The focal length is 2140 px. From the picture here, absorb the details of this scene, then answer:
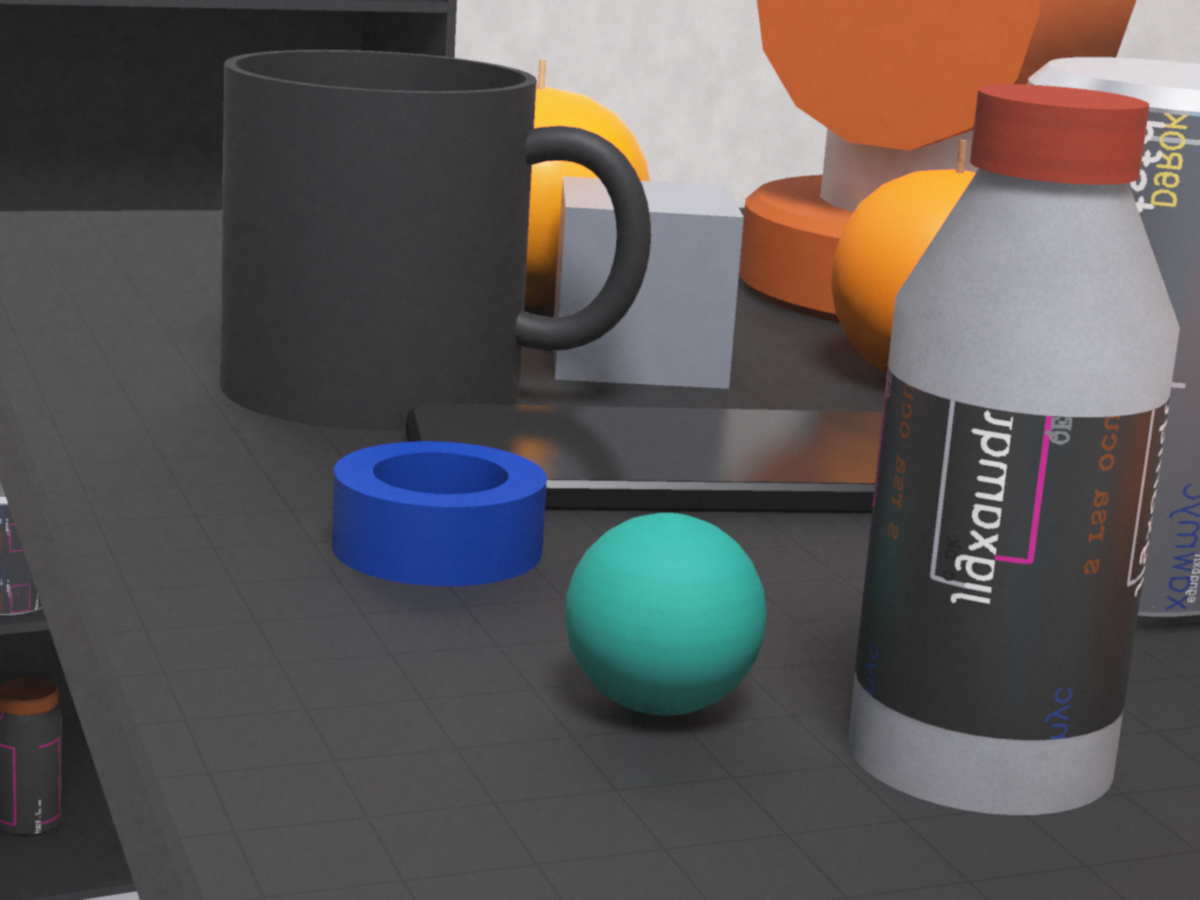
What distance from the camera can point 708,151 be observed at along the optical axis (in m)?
3.284

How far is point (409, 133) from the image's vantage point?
576mm

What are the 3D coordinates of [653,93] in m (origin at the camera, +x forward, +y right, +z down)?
(3.216, 0.080, -0.536)

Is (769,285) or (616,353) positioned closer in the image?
(616,353)

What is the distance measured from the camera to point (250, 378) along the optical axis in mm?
608

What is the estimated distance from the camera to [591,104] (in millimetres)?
736

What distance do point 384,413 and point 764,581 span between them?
143mm

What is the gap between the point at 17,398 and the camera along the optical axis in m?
0.606

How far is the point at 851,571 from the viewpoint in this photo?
51.3cm

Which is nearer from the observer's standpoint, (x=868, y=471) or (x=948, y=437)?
(x=948, y=437)

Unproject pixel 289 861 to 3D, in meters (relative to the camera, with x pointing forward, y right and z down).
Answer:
(0.358, -0.052, 0.069)

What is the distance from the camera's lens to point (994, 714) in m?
0.387

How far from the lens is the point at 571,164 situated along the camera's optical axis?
71.4 centimetres

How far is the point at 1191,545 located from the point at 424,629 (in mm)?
173

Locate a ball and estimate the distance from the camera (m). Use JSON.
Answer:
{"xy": [665, 614], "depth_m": 0.403}

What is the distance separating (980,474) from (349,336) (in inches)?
10.12

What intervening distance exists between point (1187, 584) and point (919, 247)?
191 mm

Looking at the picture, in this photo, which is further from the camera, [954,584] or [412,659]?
[412,659]
